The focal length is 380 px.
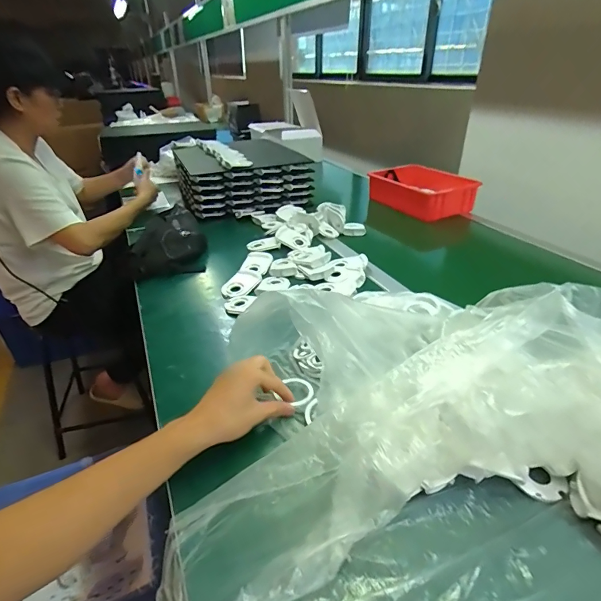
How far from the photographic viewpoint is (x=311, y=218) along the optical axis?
1.026 m

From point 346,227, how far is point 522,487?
746mm

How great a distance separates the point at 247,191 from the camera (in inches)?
46.16

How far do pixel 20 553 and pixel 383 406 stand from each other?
1.123ft

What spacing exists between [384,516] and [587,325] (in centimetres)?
26.6

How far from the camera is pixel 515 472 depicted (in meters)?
0.388

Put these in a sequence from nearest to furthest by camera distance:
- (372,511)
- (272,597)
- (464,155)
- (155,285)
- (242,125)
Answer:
(272,597) → (372,511) → (155,285) → (464,155) → (242,125)

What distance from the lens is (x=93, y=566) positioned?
1014 millimetres

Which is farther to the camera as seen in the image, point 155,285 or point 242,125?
point 242,125

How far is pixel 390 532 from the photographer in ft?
1.188

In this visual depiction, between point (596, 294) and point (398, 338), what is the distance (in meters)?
0.258

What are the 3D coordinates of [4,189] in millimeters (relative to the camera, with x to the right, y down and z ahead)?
(-709, -266, 920)

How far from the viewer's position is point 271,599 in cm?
30.7

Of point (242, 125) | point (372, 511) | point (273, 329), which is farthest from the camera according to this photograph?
point (242, 125)

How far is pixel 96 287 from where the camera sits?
39.98 inches

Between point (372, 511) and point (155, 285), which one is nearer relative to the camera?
point (372, 511)

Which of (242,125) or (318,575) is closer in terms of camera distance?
(318,575)

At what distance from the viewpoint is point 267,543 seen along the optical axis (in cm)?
33.9

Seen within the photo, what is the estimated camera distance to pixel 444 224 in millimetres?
1370

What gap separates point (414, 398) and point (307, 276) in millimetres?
453

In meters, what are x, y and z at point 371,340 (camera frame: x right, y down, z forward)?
(0.104, 0.058, 0.560)

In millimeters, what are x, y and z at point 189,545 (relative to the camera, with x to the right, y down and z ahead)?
(-100, 222, 350)

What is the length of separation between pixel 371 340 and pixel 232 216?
0.778m
